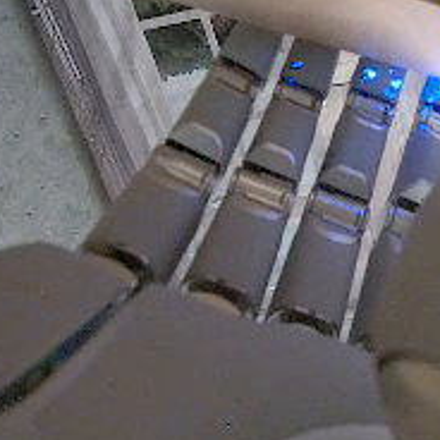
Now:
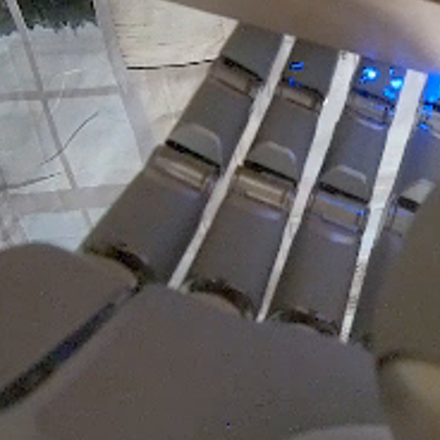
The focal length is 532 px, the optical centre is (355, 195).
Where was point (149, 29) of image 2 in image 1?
hidden
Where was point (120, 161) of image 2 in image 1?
hidden
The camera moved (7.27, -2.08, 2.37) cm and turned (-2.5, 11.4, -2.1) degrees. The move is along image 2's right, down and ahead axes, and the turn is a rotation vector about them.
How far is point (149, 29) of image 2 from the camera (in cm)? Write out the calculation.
In image 1: hidden, so can't triangulate
Estimated depth ≈ 56.6 cm
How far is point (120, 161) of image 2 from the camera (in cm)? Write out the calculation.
In image 1: hidden, so can't triangulate
Estimated depth ≈ 63.8 cm
